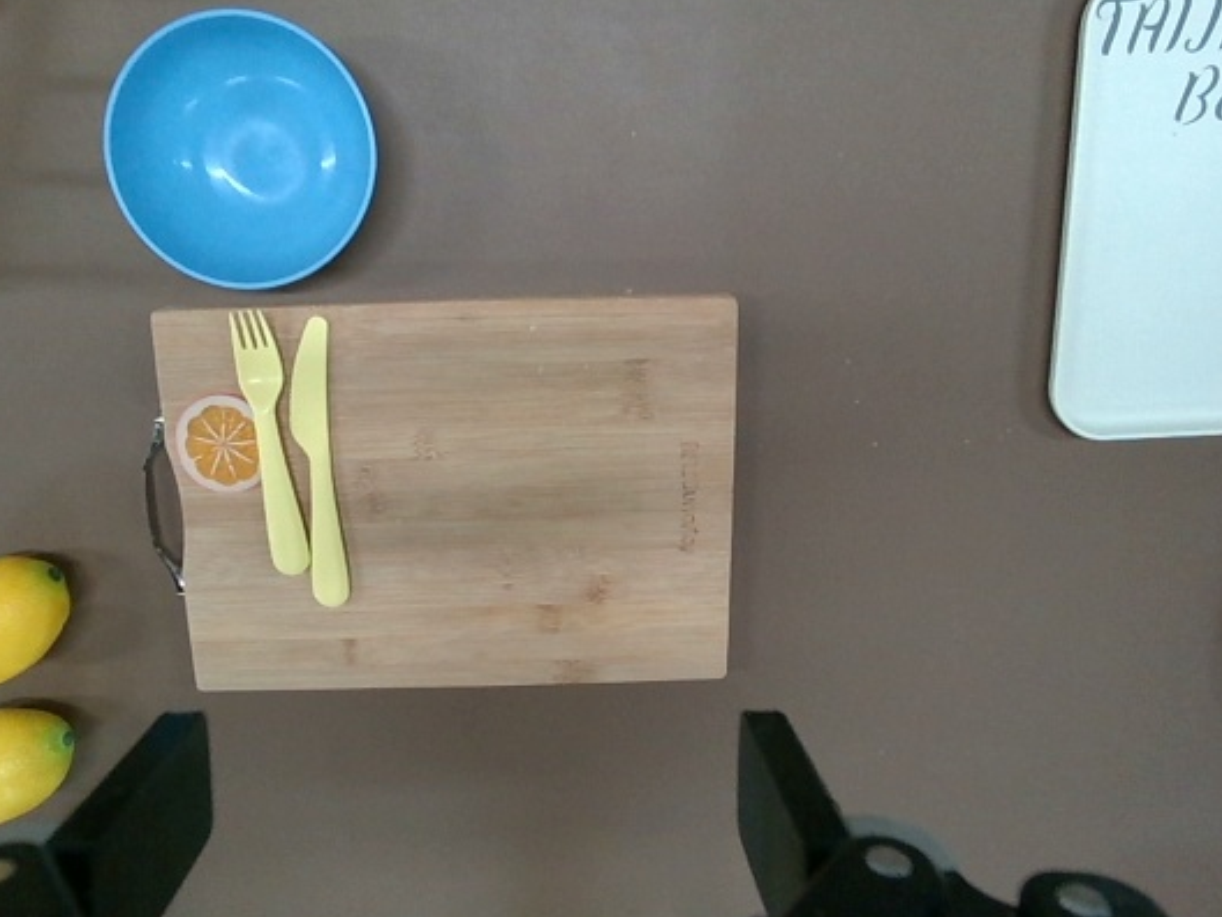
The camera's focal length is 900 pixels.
The distance between the lens and the orange at (214, 434) is 510 millimeters.
Side to side, the width of the plate at (239, 137) is about 132 millimeters.
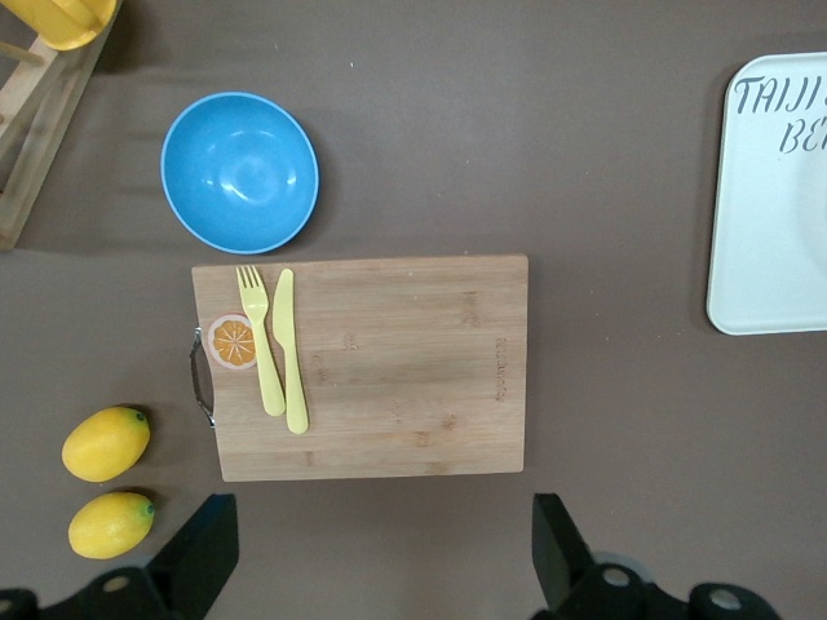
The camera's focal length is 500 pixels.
The distance between the lens and the orange at (230, 345) is 501 millimeters.
